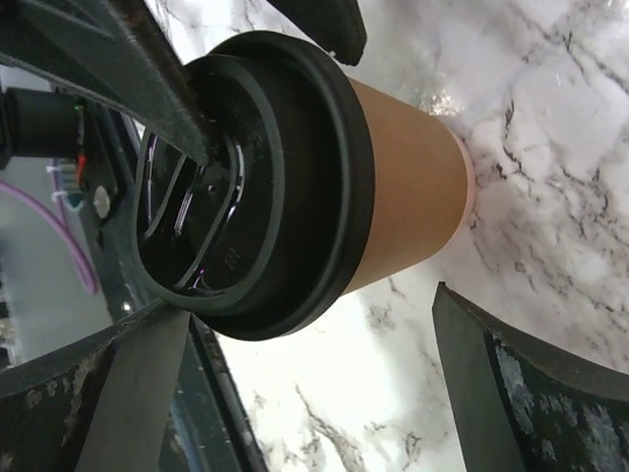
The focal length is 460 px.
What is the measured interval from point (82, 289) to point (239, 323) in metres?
0.452

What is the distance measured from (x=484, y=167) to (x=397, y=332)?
86mm

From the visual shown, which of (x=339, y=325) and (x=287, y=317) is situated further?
(x=339, y=325)

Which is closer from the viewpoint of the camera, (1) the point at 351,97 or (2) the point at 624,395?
(2) the point at 624,395

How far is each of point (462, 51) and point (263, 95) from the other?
0.110m

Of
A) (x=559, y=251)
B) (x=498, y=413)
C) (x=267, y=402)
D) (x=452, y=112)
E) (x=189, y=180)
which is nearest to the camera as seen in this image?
(x=498, y=413)

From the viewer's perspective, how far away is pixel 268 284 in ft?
0.354

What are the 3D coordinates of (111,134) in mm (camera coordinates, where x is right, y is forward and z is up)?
(-186, 424, 92)

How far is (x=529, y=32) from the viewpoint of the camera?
0.163m

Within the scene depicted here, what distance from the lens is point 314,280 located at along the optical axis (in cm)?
11.2

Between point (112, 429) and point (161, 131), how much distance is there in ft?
0.250

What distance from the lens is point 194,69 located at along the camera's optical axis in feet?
0.409

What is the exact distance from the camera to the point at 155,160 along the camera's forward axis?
0.466 feet

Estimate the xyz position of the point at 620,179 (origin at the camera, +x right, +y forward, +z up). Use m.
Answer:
(0.101, 0.147, 0.019)

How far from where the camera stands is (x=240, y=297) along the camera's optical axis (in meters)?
0.109

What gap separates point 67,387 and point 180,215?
66 millimetres

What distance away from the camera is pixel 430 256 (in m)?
0.184

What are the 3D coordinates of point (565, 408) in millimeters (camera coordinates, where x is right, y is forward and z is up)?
(37, 65, -25)

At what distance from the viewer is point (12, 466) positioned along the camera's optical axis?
66mm

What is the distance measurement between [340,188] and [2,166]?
417mm

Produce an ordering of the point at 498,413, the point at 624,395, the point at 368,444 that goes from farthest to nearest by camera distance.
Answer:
the point at 368,444
the point at 498,413
the point at 624,395

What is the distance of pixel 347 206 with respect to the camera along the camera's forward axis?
0.107m

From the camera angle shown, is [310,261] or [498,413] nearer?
[498,413]
